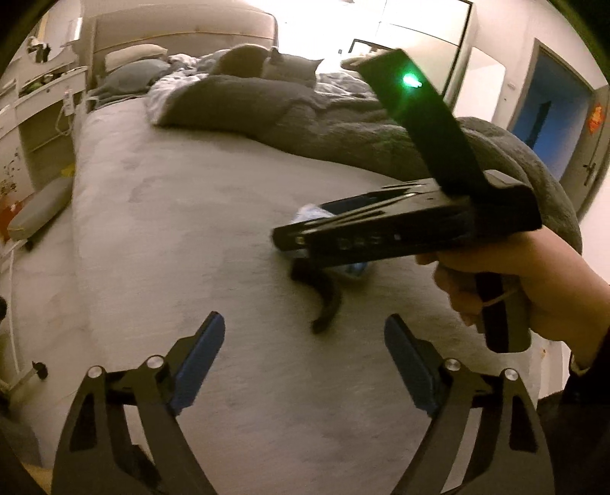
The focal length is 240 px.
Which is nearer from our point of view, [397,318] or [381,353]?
[397,318]

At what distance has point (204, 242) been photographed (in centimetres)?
17.8

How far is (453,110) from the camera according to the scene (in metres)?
1.486

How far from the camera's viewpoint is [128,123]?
14.20 inches

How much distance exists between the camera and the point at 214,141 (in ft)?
1.023

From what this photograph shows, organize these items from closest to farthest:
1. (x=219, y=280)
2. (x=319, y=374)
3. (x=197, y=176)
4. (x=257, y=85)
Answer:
(x=319, y=374) < (x=219, y=280) < (x=197, y=176) < (x=257, y=85)

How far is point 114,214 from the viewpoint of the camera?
0.606 ft

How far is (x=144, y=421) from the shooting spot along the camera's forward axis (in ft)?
0.134

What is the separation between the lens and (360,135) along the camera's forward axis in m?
0.300

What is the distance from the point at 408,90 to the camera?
0.077m

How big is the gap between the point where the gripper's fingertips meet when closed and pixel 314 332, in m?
0.021

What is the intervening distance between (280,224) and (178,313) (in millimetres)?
115

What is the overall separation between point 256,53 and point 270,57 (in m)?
0.083

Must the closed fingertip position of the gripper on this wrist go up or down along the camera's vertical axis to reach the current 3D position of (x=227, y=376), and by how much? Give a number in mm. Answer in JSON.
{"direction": "down", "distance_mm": 36}

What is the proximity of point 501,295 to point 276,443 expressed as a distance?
0.154 metres

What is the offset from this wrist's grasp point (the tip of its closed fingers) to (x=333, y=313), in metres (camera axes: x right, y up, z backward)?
(0.019, -0.005, -0.014)

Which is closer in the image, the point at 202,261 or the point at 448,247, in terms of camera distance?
the point at 448,247

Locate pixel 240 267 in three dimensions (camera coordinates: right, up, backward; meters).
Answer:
(-0.045, -0.011, -0.167)

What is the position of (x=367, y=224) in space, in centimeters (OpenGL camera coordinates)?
(2.8, 1.2, -9.9)

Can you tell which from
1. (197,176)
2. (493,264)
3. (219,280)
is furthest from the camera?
(197,176)

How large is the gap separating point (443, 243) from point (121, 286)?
207 mm

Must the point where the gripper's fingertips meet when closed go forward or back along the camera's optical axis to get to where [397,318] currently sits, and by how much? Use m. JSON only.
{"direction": "back", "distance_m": 0.029}

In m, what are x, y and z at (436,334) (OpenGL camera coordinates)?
(0.104, -0.065, -0.153)

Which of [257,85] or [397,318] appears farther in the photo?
[257,85]

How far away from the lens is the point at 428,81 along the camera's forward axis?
70 millimetres

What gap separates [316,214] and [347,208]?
0.033 m

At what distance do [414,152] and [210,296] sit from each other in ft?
1.025
